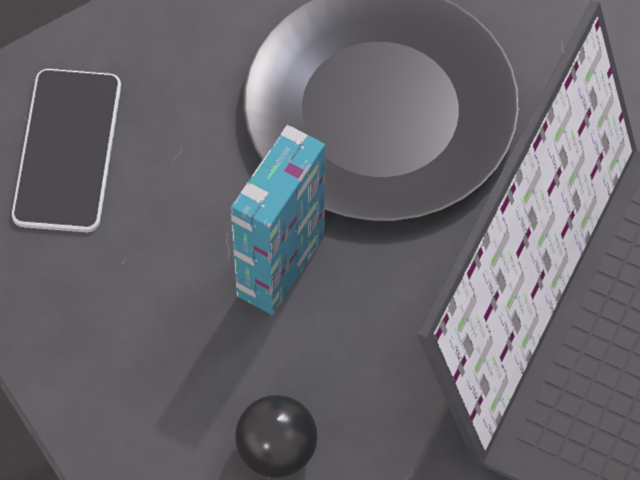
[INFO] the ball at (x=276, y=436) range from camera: 1.6 meters.
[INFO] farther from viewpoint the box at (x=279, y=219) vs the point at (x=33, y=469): The point at (x=33, y=469).
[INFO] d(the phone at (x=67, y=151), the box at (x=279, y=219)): 0.3 meters.
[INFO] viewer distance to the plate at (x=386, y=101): 1.8 meters.
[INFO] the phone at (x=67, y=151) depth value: 1.8 meters.
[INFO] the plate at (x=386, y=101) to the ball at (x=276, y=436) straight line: 0.4 meters.
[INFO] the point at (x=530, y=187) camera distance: 1.6 meters.
